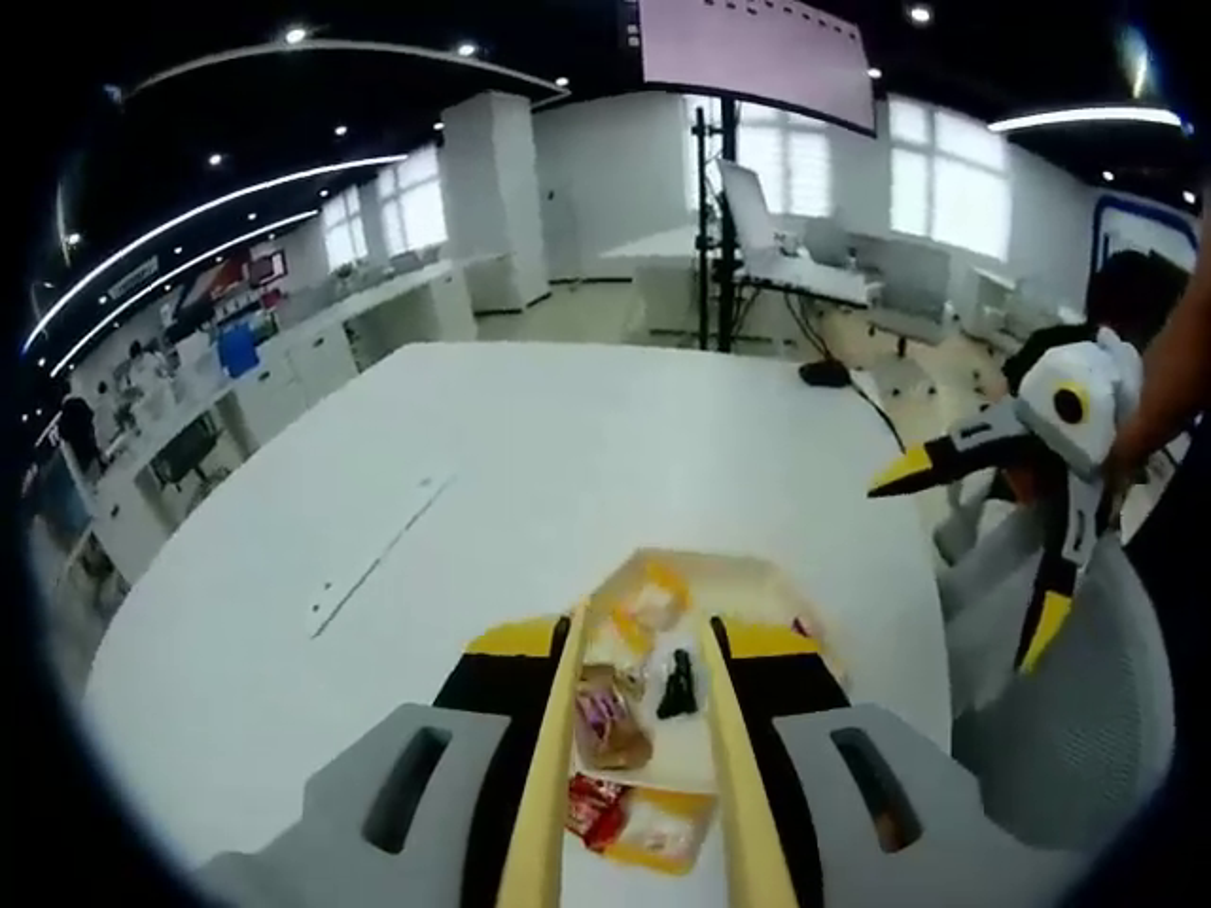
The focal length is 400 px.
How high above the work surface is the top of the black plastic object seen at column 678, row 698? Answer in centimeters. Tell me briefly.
It reaches 2.4 cm.

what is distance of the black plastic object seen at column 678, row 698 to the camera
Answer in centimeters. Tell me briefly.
Roughly 23.6 cm from the viewpoint.

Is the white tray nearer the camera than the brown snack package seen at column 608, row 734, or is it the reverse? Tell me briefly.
I'd say the brown snack package.

